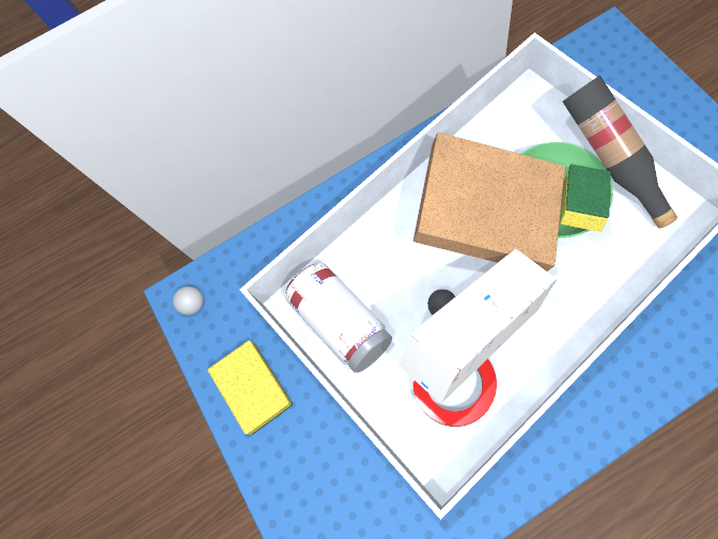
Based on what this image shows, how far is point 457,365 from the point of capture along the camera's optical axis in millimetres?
594

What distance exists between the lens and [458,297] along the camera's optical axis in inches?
25.82

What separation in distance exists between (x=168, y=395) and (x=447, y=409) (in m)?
1.215

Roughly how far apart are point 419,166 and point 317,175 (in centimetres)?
56.0

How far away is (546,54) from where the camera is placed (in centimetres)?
86.3

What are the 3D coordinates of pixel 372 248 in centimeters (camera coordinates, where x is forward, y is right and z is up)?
(86.1, 2.2, 3.2)

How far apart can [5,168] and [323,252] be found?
178.7 cm

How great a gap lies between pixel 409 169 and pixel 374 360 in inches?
12.10

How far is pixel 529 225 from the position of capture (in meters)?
0.738

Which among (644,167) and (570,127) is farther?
(570,127)

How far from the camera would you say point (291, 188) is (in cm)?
139.9

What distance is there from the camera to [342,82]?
1.177 meters

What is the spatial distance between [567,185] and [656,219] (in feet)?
0.473

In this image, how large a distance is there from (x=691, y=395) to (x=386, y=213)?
1.649 ft

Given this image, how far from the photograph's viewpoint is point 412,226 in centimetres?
86.3

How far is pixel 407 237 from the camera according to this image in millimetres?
858

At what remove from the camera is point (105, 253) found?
1942mm

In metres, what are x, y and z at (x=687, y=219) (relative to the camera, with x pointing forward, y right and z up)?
(0.796, 0.487, 0.074)

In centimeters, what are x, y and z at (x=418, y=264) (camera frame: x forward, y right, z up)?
(84.1, 9.0, 0.7)
